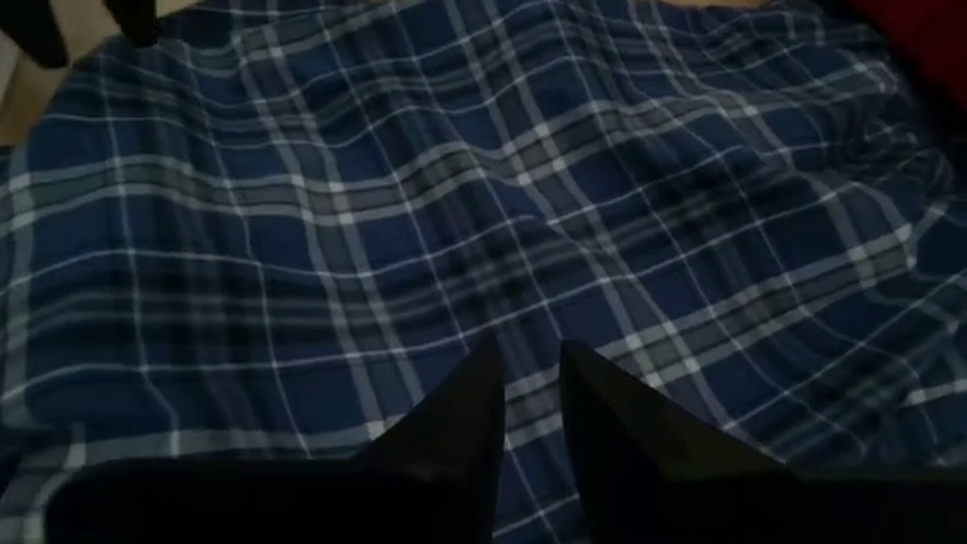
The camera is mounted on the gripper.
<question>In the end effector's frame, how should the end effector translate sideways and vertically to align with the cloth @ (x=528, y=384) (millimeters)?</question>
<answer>Move 5 mm to the right and 55 mm down.</answer>
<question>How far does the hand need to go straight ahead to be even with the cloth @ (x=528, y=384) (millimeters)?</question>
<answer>Roughly 73 mm ahead of the tips.</answer>
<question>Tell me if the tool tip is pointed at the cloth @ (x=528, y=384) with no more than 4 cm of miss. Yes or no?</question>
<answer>no</answer>
